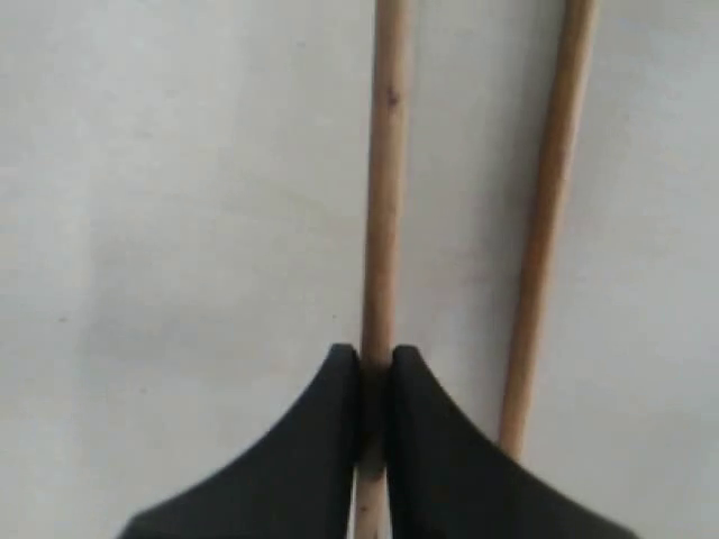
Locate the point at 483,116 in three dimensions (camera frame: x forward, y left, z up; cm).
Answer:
(12.0, -2.7, 2.9)

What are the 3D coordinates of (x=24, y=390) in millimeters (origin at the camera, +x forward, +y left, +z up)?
(132, 79, -34)

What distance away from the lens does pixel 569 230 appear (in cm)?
13.3

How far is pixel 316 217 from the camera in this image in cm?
12.4

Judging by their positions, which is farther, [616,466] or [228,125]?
[616,466]

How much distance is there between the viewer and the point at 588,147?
0.126m

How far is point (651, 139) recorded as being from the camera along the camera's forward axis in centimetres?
12.6

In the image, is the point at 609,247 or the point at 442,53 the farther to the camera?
the point at 609,247

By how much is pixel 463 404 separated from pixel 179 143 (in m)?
0.097

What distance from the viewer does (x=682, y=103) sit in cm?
12.4

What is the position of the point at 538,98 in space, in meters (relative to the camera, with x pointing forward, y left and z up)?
(0.120, -0.039, 0.032)

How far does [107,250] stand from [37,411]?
47 mm

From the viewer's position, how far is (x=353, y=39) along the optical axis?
111 mm

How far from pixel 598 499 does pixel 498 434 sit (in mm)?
41

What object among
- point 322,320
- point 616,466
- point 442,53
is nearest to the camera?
point 442,53

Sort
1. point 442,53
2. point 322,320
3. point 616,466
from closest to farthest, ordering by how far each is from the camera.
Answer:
point 442,53 → point 322,320 → point 616,466

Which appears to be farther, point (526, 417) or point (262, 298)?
point (526, 417)

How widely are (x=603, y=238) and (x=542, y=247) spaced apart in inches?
0.60

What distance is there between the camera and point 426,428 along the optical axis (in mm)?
83

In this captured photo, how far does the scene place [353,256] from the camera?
0.129 m

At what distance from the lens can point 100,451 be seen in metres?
0.141

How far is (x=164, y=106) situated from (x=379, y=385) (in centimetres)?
6.9

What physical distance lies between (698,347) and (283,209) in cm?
11.7
